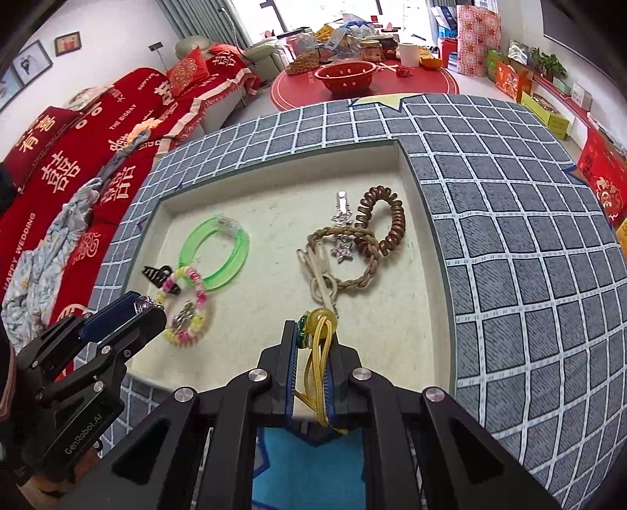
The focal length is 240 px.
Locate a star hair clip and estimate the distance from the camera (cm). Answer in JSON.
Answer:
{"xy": [342, 250], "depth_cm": 17.9}

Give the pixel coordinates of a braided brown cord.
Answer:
(361, 270)

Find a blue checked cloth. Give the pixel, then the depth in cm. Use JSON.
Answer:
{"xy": [509, 235], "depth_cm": 14.8}

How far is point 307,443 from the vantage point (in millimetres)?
127

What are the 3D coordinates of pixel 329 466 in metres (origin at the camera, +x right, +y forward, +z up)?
(0.015, 0.116, -0.127)

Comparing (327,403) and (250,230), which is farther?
(250,230)

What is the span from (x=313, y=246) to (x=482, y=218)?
147mm

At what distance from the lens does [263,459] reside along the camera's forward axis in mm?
128

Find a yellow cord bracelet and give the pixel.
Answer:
[319, 353]

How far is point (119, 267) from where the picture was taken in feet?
0.955

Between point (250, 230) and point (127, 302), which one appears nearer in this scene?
point (127, 302)

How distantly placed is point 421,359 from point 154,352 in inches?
9.18

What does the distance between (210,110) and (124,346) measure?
160.2 centimetres

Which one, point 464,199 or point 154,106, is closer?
point 464,199

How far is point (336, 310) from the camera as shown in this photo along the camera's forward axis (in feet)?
0.531

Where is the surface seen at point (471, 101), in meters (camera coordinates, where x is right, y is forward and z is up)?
(0.256, 0.240, 0.258)

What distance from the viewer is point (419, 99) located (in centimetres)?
26.8

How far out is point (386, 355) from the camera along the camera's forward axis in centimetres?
14.1

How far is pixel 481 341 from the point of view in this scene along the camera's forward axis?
12.5 centimetres

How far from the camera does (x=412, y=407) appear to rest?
65 mm

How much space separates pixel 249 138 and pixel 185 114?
1.151 meters

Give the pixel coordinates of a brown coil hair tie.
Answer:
(386,219)
